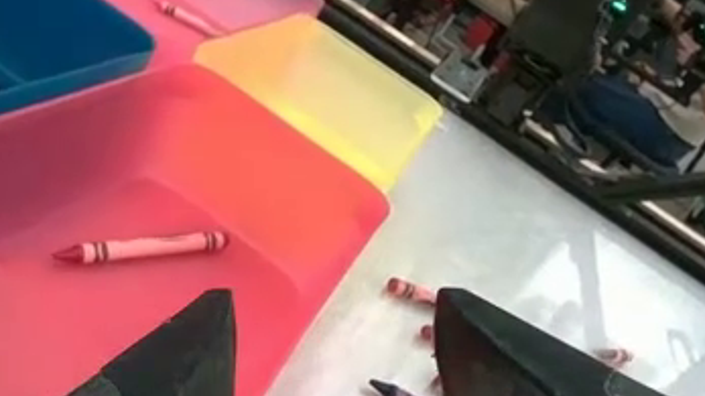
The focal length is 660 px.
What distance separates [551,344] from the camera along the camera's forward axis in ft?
0.284

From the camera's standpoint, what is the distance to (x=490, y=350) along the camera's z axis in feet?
0.284

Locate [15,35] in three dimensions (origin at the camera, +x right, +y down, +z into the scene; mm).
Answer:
(-191, -92, 353)

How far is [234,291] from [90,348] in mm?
86

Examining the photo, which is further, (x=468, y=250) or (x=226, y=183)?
(x=468, y=250)

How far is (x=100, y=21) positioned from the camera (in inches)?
13.16

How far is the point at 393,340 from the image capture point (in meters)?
0.364

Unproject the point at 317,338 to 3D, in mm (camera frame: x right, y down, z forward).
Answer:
(-18, 70, 331)

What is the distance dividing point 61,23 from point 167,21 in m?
0.188

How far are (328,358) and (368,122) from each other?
0.796 feet

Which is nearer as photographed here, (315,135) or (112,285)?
(112,285)

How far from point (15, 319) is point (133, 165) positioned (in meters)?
0.162

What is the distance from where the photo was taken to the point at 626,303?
59.7 cm

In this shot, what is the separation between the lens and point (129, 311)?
272mm

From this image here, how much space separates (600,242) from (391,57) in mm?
298

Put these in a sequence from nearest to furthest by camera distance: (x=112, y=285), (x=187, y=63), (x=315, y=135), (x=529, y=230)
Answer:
1. (x=112, y=285)
2. (x=187, y=63)
3. (x=315, y=135)
4. (x=529, y=230)

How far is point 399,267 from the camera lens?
432mm

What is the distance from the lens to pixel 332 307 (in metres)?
0.358

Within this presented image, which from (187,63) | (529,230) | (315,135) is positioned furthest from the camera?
(529,230)

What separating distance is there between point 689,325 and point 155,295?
53.1 centimetres

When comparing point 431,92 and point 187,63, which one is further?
point 431,92

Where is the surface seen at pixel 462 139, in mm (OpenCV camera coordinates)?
(114, -63, 725)

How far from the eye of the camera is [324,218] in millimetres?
338
